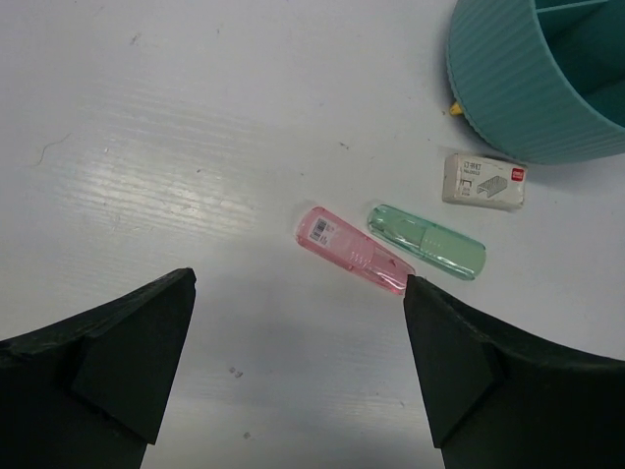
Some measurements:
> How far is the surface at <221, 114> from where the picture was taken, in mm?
240 mm.
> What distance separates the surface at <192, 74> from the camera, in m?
0.237 m.
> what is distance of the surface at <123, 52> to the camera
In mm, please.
229 mm.
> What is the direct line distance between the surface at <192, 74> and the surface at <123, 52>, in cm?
4.1 cm.
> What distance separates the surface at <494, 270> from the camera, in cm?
27.4 cm.
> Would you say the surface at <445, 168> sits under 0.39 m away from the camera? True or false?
True.
